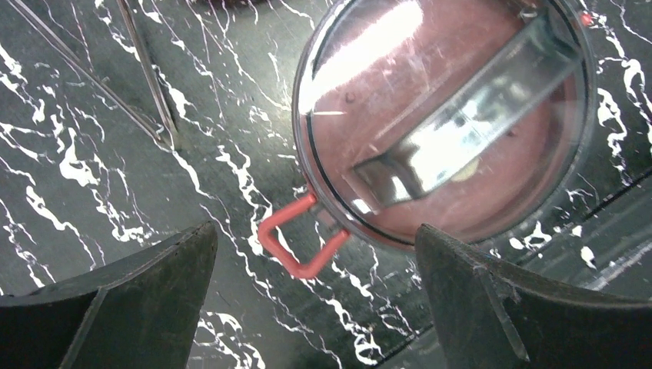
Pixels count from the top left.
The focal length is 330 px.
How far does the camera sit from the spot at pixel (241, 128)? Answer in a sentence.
The estimated depth of the spot at pixel (241, 128) from the camera is 329 millimetres.

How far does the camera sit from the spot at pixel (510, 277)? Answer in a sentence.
The estimated depth of the spot at pixel (510, 277) from the camera is 84 millimetres.

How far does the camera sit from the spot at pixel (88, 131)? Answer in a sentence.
The estimated depth of the spot at pixel (88, 131) from the camera is 325 millimetres.

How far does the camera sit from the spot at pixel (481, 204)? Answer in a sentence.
The estimated depth of the spot at pixel (481, 204) from the camera is 171 millimetres.

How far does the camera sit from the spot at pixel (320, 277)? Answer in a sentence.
The estimated depth of the spot at pixel (320, 277) from the camera is 351 millimetres.

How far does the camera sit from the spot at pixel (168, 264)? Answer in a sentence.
The estimated depth of the spot at pixel (168, 264) from the camera is 102 millimetres.

